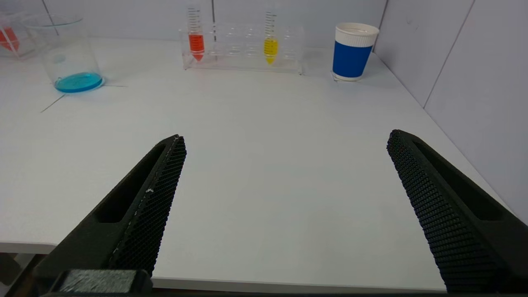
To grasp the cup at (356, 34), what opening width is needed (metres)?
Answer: Approx. 0.063 metres.
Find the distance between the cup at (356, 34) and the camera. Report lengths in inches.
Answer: Approx. 17.9 inches.
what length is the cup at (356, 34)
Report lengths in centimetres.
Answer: Approx. 10.7 centimetres.
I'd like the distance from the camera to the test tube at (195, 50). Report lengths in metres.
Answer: Approx. 0.519 metres.
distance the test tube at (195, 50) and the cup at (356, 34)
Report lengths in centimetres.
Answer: Approx. 29.8 centimetres.
